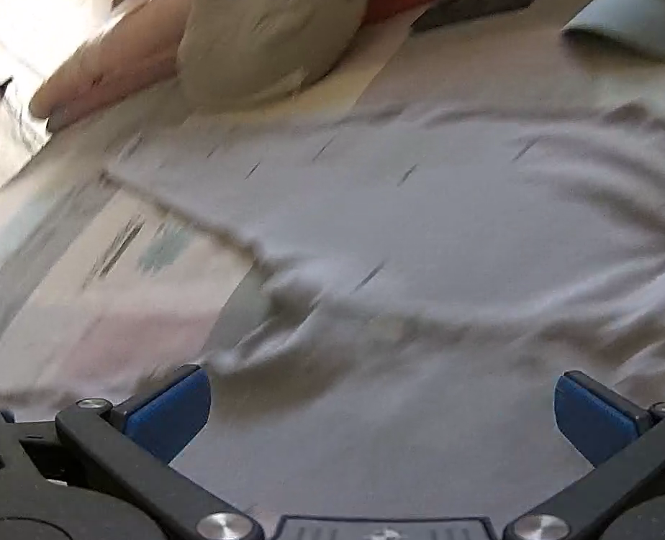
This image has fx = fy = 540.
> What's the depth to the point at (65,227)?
About 68.5 cm
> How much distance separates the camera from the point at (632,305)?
About 20.1 cm
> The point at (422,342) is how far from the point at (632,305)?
About 10.2 cm
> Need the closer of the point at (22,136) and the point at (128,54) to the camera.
The point at (128,54)
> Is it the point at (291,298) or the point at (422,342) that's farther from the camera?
The point at (291,298)
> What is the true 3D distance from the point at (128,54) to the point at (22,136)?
About 109.0 cm
